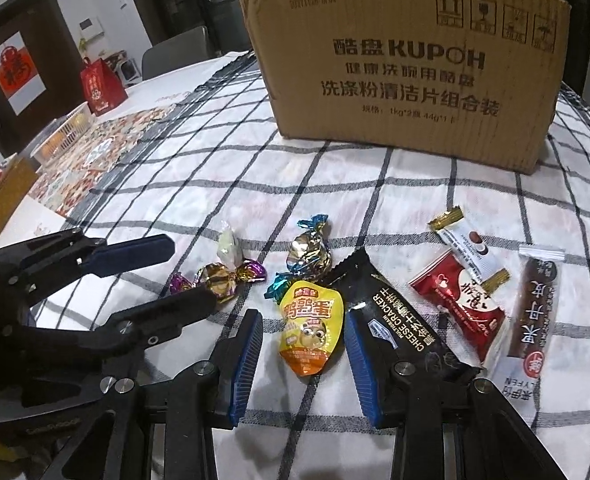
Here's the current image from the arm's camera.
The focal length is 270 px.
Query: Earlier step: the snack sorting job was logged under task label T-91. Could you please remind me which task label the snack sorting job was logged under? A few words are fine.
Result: Task label T-91
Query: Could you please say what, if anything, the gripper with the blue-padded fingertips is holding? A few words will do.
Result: Nothing; it's open and empty
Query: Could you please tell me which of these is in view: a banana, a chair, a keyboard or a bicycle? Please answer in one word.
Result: Chair
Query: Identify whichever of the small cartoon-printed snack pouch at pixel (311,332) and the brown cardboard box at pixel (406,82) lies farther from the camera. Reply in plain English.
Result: Of the small cartoon-printed snack pouch at pixel (311,332) and the brown cardboard box at pixel (406,82), the one farther from the camera is the brown cardboard box.
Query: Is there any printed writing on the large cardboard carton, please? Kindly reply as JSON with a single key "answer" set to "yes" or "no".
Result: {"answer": "yes"}
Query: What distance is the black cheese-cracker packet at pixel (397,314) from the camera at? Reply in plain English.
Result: In camera coordinates, the black cheese-cracker packet at pixel (397,314) has a depth of 123 mm.
